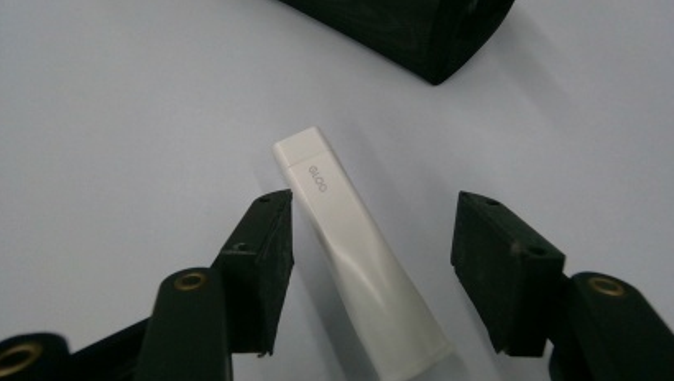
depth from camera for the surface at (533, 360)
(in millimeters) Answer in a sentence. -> The surface at (533, 360) sits 122 mm from the camera.
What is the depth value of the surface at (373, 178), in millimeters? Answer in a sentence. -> The surface at (373, 178) appears at a camera distance of 147 mm.
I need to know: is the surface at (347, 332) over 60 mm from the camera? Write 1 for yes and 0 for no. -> 1
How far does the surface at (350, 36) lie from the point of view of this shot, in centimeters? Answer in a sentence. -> From the viewpoint of this photo, the surface at (350, 36) is 17.1 cm away.
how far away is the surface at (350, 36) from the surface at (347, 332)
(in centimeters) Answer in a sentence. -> The surface at (347, 332) and the surface at (350, 36) sit about 13.2 cm from each other.
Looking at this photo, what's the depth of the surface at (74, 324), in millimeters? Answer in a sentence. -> Relative to the camera, the surface at (74, 324) sits at a depth of 124 mm.
